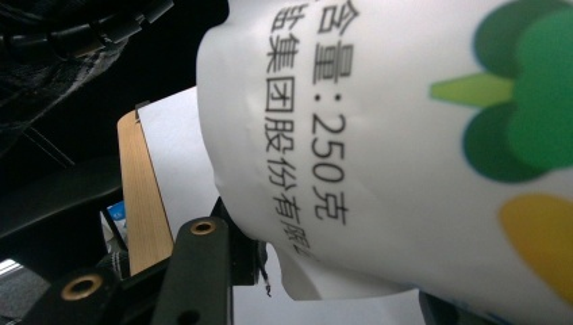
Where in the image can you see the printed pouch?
(377, 136)

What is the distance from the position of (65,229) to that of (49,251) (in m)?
0.034

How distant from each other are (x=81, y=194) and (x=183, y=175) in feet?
0.533

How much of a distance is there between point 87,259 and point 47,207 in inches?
3.70

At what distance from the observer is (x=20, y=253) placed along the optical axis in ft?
1.041

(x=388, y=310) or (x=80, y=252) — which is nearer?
(x=388, y=310)

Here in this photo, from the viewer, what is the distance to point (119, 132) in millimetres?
387

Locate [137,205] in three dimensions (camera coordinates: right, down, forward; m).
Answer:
(-0.138, 0.039, 0.273)

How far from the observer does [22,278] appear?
109.5 centimetres

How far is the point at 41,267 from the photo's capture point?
0.344 meters

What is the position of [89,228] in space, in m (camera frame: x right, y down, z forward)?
(-0.238, 0.079, 0.354)

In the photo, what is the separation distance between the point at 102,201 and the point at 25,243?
8.3 cm

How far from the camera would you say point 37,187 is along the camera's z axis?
35.3 cm

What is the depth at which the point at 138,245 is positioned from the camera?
238 mm

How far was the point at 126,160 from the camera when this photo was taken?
33.1 cm

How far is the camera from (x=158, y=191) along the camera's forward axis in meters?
0.275

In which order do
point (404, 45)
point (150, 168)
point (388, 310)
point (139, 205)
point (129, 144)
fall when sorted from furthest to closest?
point (129, 144) > point (150, 168) > point (139, 205) > point (388, 310) > point (404, 45)

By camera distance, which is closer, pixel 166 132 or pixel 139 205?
pixel 139 205
